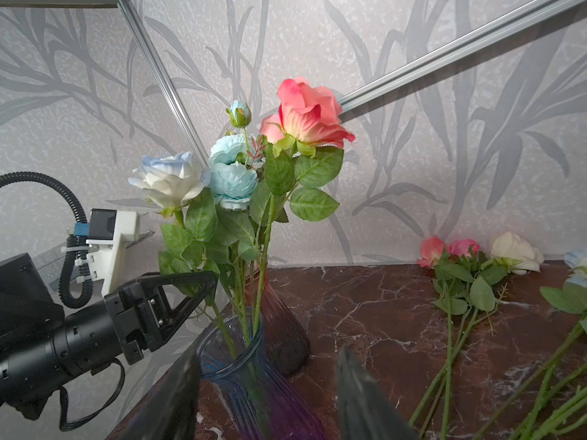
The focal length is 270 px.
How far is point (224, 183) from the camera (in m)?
0.294
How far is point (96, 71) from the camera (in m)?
0.776
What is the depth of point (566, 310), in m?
0.370
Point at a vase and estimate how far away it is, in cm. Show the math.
Position in the image: (272, 417)
Edges: (227, 409), (283, 376)
Span in the image = √((283 − 227)² + (409 − 376)²) = 65 px
True span ≈ 8.0 cm
Distance from the camera = focal length × true span / span in the image = 270 × 8.0 / 65 = 33.2 cm
